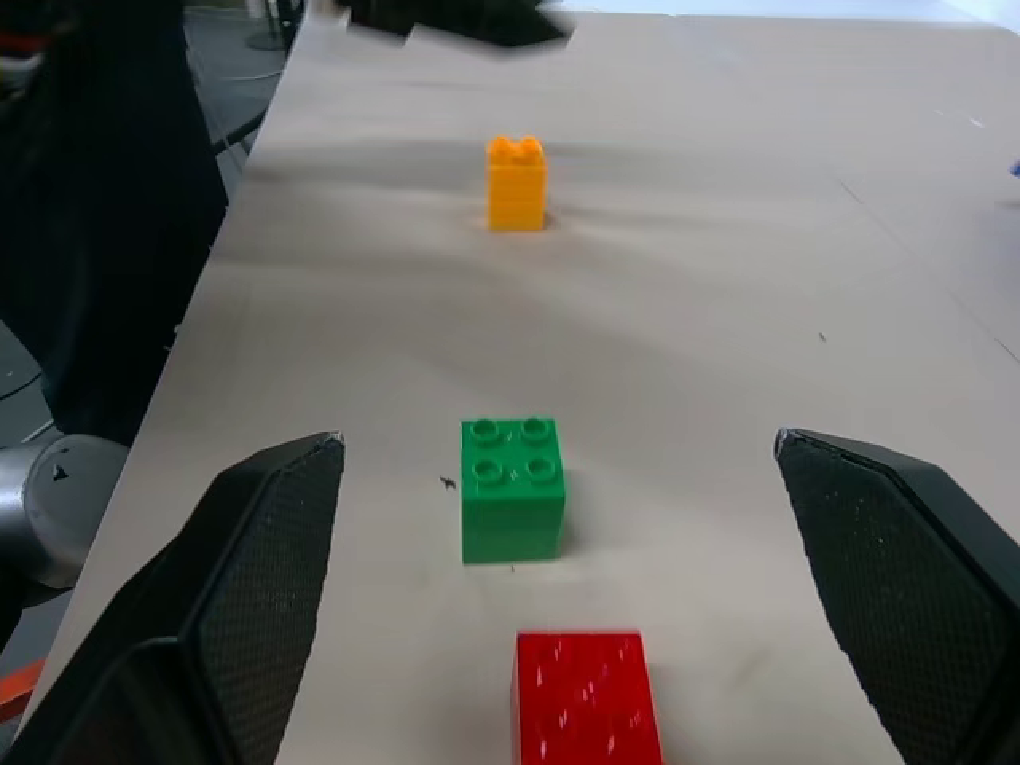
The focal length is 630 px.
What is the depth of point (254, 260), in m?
0.31
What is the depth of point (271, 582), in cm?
7.1
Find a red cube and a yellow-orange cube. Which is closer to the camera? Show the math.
Red cube: pixel (582, 689), depth ≈ 14.1 cm
Yellow-orange cube: pixel (518, 171), depth ≈ 31.4 cm
Compare the depths: 14.1 < 31.4
Closer: red cube
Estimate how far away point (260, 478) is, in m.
0.07
